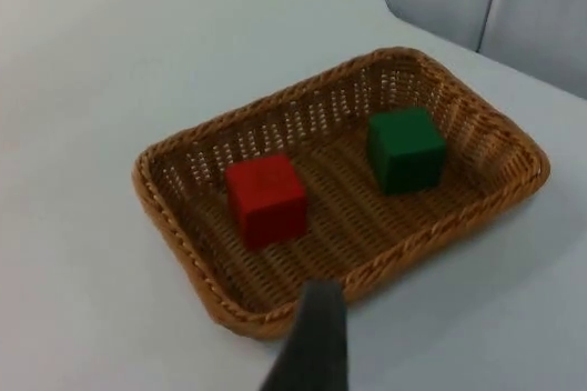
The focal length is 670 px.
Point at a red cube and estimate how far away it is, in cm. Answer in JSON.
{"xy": [265, 190], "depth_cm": 50.8}
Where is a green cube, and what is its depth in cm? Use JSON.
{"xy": [405, 143], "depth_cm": 54.4}
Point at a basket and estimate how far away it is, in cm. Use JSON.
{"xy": [366, 236], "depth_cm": 54.4}
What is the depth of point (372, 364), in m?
0.480
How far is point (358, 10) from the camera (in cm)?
77.7
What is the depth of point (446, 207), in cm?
56.4
